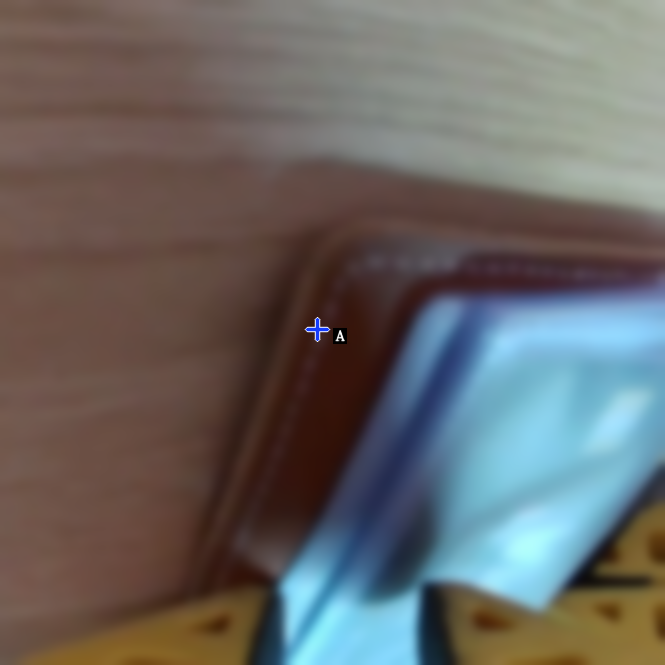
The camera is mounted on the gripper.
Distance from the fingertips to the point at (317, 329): five centimetres.
